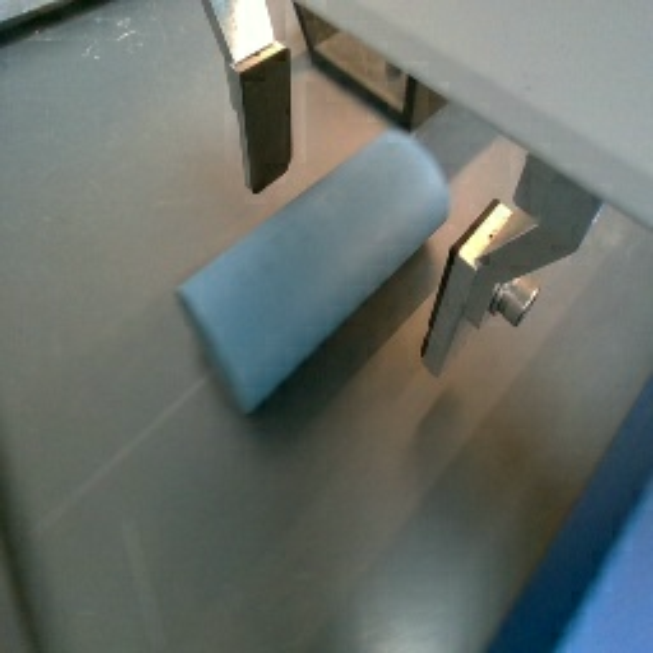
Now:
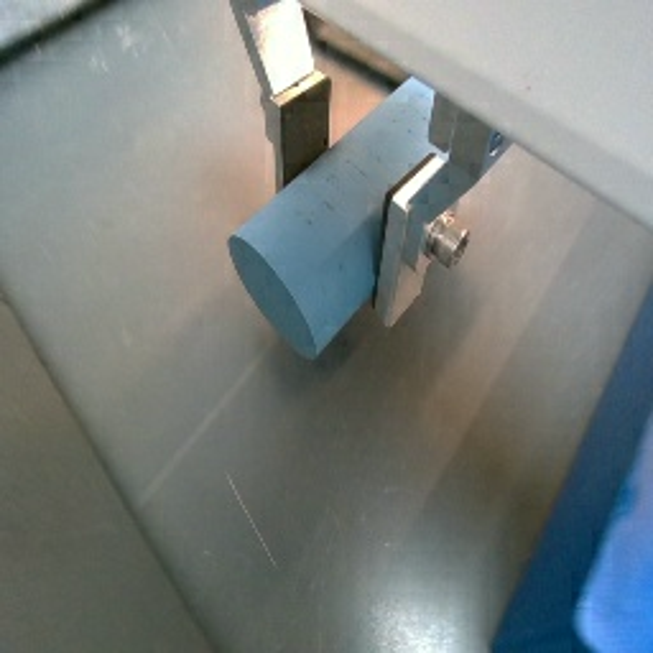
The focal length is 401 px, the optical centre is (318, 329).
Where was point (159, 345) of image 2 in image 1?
[92, 356]
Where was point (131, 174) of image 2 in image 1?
[100, 169]
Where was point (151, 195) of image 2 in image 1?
[117, 192]
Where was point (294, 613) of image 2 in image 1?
out of view
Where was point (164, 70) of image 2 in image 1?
[155, 66]
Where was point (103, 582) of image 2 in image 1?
out of view
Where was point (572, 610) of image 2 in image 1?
on the gripper
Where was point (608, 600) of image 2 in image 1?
out of view
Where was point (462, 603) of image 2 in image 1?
out of view
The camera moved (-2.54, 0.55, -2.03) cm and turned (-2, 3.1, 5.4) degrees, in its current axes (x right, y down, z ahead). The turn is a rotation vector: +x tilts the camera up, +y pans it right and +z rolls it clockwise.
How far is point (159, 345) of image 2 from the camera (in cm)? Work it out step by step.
In image 1: (92, 356)
Lens distortion: small
Without the rotation = (92, 356) rotated by (2, -3.1, -5.4) degrees = (66, 365)
Parallax in x = 66 - 159 = -93 px
Pixels from centre = 66 - 318 = -252 px
Depth = (focal length · move right - pixels from centre · move ahead) / parallax = (401 · (-2.54) - (-252) · (-2.03)) / (-93) = (-1018.54 - 511.56) / (-93) = -1530.1 / (-93) = 16.5 cm
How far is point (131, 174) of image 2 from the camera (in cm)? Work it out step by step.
In image 1: (100, 169)
Lens distortion: small, but non-square pixels can throw off triangulation
Depth by eye ≈ 20.9 cm
